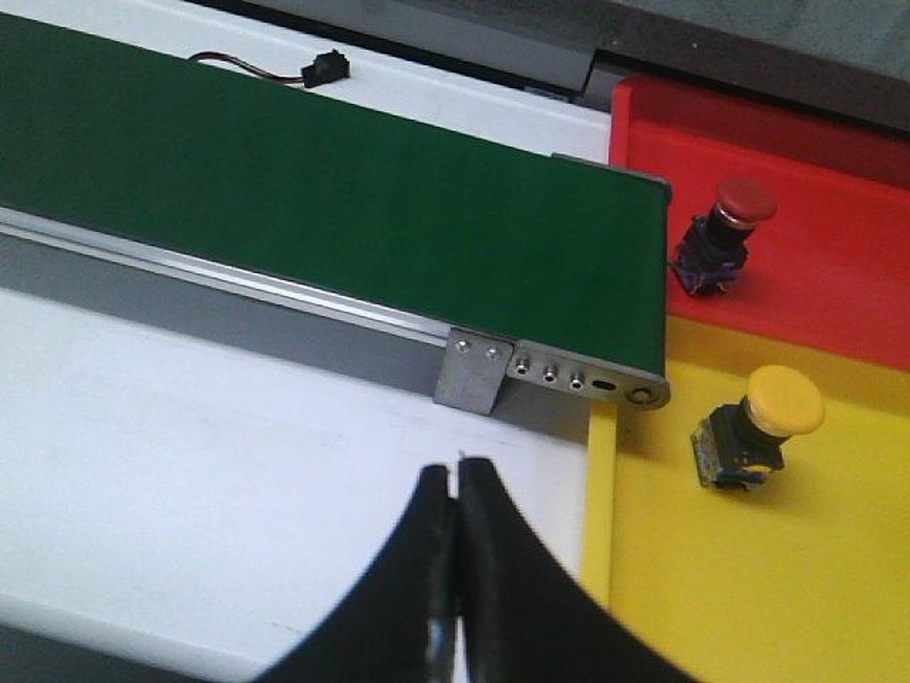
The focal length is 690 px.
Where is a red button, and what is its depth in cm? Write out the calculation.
Pixel: (744, 198)
Endpoints: (718, 185), (774, 213)
Apparent size = sqrt((774 - 718)^2 + (213 - 185)^2) = 63 px
Real size ≈ 3.7 cm
Distance = focal length * real size / apparent size = 690 * 3.7 / 63 = 40.5 cm
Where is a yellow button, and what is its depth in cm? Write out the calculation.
Pixel: (785, 399)
Endpoints: (748, 401), (822, 401)
Apparent size = 822 - 748 = 74 px
Real size ≈ 3.5 cm
Distance = focal length * real size / apparent size = 690 * 3.5 / 74 = 32.6 cm
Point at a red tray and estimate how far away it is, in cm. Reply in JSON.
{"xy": [822, 283], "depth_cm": 50.0}
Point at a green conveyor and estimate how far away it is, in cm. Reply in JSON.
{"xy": [168, 162], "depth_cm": 38.3}
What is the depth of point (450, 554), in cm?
8.7
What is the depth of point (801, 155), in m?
0.578
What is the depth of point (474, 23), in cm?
56.6
